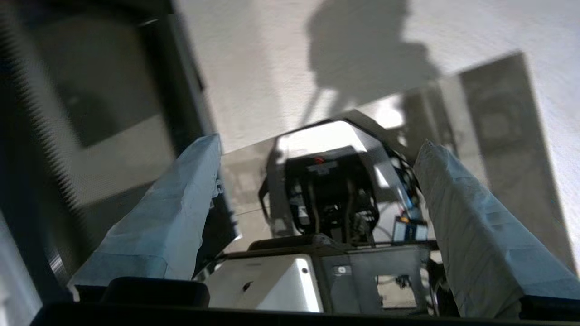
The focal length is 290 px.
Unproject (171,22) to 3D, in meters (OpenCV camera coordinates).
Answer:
(-0.172, -0.204, 0.420)

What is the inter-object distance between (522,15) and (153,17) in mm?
462

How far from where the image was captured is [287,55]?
382mm

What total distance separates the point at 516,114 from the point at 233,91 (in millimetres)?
360

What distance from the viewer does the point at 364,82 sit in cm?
36.2

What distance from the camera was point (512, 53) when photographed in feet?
1.013

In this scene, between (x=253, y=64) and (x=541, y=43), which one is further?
(x=253, y=64)

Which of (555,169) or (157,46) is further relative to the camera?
(157,46)

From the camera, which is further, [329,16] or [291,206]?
[291,206]

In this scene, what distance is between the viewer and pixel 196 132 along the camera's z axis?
46.1cm

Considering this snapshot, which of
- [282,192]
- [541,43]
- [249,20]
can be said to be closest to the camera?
[541,43]

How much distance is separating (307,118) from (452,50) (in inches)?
7.38

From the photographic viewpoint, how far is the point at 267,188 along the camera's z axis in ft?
3.979

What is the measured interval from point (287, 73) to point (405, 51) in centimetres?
14.7

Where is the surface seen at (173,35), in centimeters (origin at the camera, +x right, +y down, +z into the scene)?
(-17.0, -18.7, 42.5)

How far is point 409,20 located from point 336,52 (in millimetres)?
88

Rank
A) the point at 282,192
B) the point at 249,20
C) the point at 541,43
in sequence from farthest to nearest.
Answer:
1. the point at 282,192
2. the point at 249,20
3. the point at 541,43

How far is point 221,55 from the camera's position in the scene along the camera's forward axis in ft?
1.348

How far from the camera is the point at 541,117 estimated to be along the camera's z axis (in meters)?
0.318

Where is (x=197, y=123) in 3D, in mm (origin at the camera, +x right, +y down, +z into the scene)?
(-144, -63, 456)

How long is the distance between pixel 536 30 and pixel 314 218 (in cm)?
97.3

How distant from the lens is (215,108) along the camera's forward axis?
0.439 metres

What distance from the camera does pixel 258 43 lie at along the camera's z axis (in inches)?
15.33
